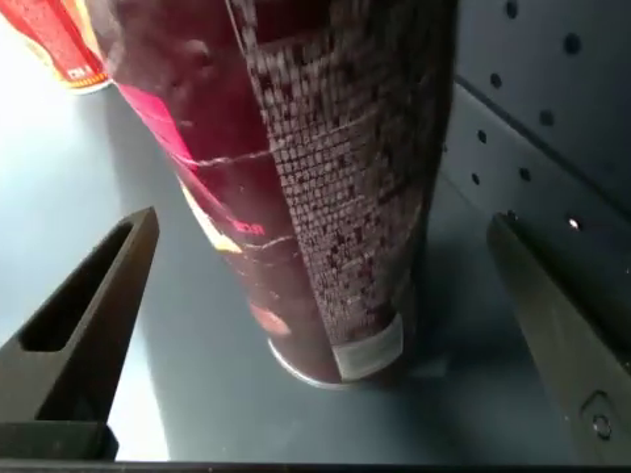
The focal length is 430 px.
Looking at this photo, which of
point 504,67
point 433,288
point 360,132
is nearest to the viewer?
point 360,132

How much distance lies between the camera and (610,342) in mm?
80

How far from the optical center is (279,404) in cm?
17.8

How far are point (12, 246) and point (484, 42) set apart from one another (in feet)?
0.955

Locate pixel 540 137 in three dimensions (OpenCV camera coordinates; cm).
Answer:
(7.5, -3.3, 14.7)

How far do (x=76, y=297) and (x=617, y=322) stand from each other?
10.7 cm

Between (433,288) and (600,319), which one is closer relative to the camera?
(600,319)

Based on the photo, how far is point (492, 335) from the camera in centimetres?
17.8

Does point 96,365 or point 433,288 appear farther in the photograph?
point 433,288

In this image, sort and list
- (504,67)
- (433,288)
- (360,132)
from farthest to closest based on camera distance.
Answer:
(433,288), (504,67), (360,132)

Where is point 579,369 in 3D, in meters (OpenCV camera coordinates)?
(0.051, 0.026, 0.086)

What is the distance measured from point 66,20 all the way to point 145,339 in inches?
8.92

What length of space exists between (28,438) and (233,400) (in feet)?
0.431

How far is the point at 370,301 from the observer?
113 mm

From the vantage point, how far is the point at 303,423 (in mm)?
172

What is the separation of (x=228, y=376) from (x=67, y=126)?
0.271m

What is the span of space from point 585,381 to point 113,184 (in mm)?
284

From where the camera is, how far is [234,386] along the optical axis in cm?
18.6

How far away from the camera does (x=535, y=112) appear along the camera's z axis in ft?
0.475

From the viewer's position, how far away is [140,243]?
0.106m

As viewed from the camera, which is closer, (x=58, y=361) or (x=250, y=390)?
(x=58, y=361)

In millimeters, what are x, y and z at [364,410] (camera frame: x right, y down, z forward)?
(19, 69, 171)

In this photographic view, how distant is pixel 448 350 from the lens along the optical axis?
0.178 meters
